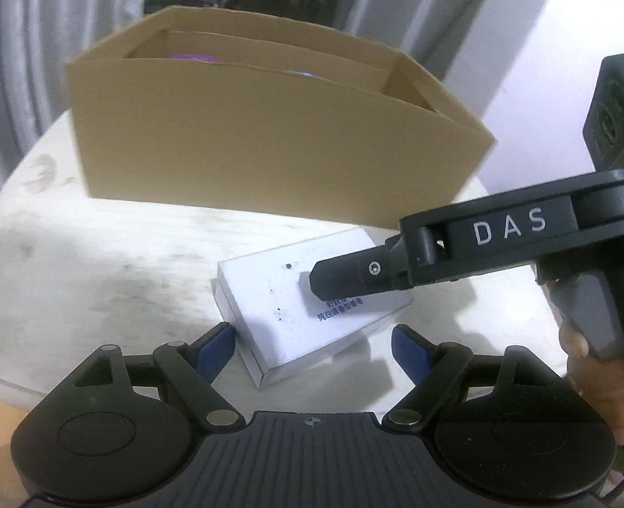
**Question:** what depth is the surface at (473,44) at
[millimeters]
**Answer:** 796mm

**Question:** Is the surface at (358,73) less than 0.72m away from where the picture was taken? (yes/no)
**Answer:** yes

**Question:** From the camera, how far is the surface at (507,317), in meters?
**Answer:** 0.241m

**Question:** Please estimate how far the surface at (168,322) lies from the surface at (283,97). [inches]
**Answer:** 5.8in

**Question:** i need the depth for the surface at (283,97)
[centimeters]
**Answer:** 16.1cm

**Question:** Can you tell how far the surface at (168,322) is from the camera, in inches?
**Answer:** 6.4in

